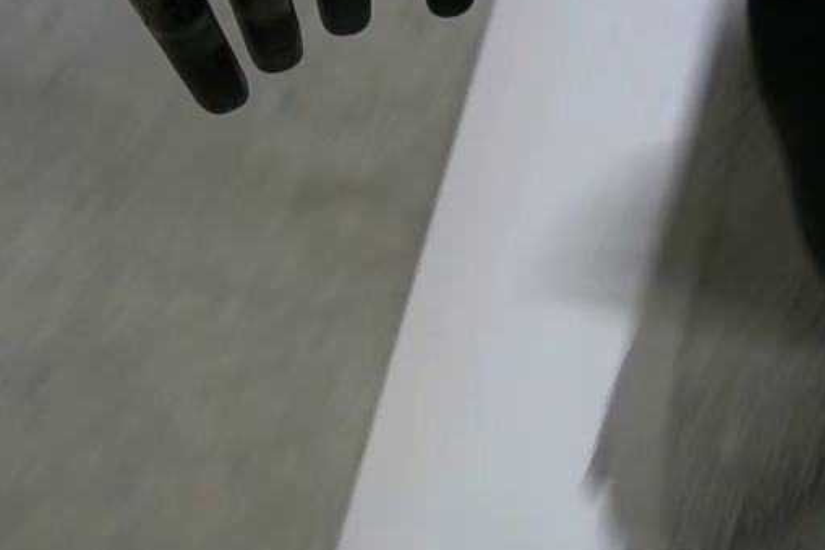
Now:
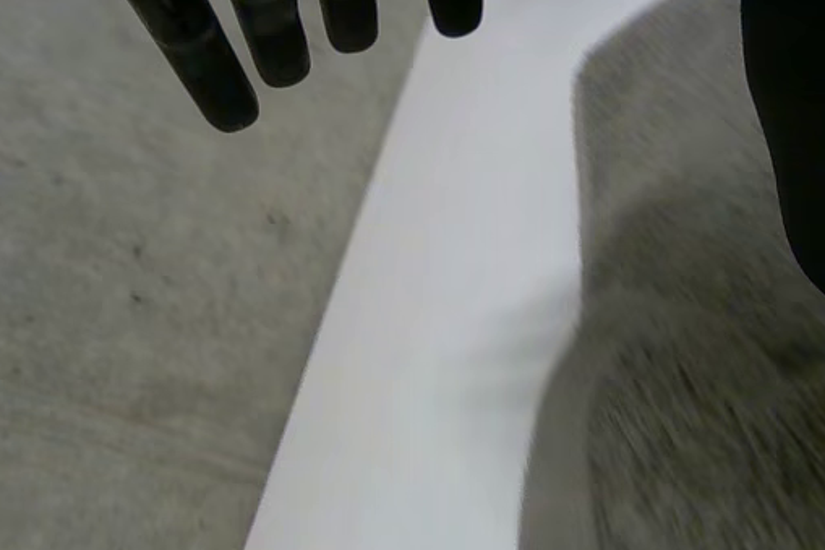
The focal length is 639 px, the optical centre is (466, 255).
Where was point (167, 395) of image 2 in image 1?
[324, 185]
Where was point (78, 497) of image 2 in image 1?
[261, 271]
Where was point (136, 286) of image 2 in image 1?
[286, 84]
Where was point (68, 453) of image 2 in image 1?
[248, 235]
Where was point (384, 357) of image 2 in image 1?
[518, 141]
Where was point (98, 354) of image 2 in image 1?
[260, 149]
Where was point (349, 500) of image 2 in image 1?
[486, 275]
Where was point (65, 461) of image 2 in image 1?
[247, 242]
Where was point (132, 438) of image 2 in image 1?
[298, 224]
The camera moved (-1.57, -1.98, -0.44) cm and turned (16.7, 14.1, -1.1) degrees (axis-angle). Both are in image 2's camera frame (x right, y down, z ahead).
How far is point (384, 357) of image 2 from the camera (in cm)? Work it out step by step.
Same point in image 1: (518, 141)
Lens distortion: small
Without the rotation = (518, 141) rotated by (-16.7, -14.1, 1.1) degrees = (359, 329)
Shift in y = 329 - 357 = -28 px
Pixels from centre = 329 - 255 = 74 px
Depth = (focal length * move down - pixels from centre * move ahead) / shift = (639 * (-1.98) - 74 * (-0.44)) / (-28) = (-1265.22 - (-32.56)) / (-28) = -1232.66 / (-28) = 44.0 cm
